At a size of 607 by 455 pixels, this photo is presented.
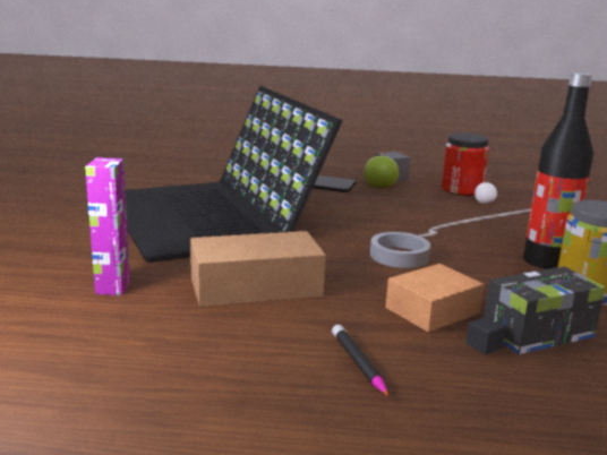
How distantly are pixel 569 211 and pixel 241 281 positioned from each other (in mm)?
517

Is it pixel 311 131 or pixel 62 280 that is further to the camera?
pixel 311 131

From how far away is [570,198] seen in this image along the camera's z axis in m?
1.044

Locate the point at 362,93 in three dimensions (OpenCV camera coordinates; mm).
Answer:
(232, -524, 2673)

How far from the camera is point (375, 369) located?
2.495 ft

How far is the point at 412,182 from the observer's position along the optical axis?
1522 mm

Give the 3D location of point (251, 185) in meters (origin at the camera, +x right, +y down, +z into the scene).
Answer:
(-0.098, -0.081, 1.296)

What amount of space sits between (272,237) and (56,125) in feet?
3.913

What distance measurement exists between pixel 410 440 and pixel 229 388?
0.201 metres

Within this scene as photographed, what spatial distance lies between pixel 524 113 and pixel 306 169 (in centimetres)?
148.9

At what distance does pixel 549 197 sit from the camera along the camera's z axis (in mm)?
1053

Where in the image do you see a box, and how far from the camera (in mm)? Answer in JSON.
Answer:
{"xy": [256, 268], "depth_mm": 918}

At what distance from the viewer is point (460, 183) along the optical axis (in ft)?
4.690

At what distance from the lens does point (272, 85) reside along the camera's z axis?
277.9 cm

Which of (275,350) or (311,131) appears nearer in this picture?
(275,350)

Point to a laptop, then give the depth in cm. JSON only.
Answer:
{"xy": [247, 185], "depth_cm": 131.3}

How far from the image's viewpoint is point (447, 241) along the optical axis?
1.186m

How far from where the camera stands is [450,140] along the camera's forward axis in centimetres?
143.2

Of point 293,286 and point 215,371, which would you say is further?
point 293,286

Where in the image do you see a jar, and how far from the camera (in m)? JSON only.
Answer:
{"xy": [599, 243], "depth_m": 0.931}
